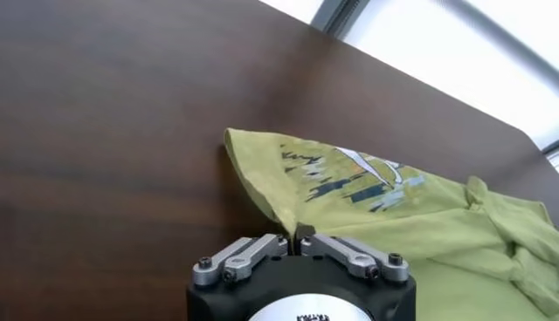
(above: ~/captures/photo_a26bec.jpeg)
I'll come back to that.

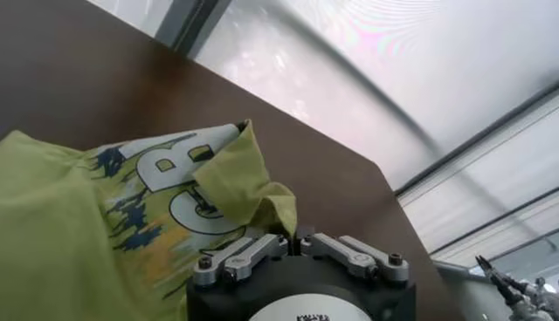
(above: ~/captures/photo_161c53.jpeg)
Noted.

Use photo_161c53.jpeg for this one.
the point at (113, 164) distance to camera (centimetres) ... 32
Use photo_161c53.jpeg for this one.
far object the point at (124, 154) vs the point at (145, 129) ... point at (145, 129)
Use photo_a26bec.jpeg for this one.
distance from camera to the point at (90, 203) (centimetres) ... 25
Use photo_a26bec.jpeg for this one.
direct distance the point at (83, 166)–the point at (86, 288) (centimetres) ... 11
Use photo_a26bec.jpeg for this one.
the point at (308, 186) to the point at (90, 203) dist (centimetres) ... 22
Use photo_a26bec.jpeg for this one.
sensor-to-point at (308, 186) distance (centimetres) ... 34
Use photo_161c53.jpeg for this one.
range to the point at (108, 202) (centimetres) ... 30
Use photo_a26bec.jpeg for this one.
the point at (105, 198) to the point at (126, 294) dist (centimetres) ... 9
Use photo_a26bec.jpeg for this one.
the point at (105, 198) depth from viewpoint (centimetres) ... 26
